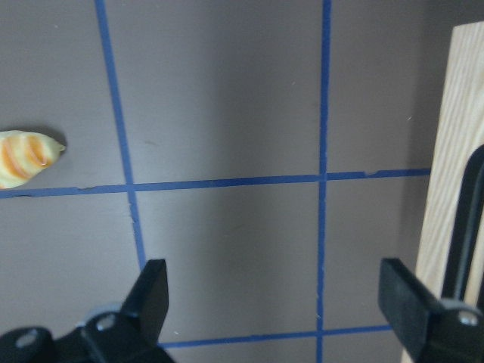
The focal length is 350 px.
Which direction along the image's vertical axis must the gripper shift to point at the long black metal bar handle at (471,198)? Tell me briefly.
Answer: Up, in its own frame.
Should the hand be moved left or right to match up with the long black metal bar handle at (471,198)? Tell me briefly.
Answer: From what I can see, right.
How far ahead of your fingertips is the long black metal bar handle at (471,198), counting only the way the gripper faces? Round it. Tell me briefly.
Answer: The long black metal bar handle at (471,198) is 6cm ahead.
